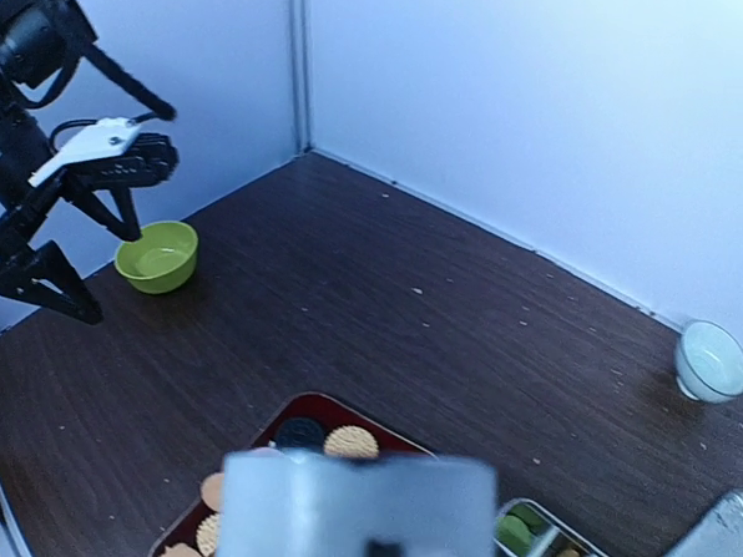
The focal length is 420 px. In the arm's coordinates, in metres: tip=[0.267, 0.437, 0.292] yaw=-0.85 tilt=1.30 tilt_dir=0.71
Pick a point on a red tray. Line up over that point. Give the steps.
Red tray: at (317, 406)
Spot straight below the gripper: below the image
Gap right in the image ≈ -0.033 m
Gap up in the image ≈ 0.171 m
Image right, in the arm's axes = (cos(yaw), sin(yaw)) = (cos(-0.85), sin(-0.85)) = (0.660, -0.751)
Image up, in the arm's axes = (-sin(yaw), cos(yaw)) = (0.751, 0.660)
Move = gap right × image right + gap up × image up = -0.033 × (0.660, -0.751) + 0.171 × (0.751, 0.660) = (0.107, 0.138) m
Goal = tip + move = (0.267, 0.437) + (0.107, 0.138) = (0.374, 0.575) m
Length of the move = √(0.107² + 0.138²) = 0.175 m
Already lined up (within 0.02 m)? 0.175 ≥ 0.02, so no
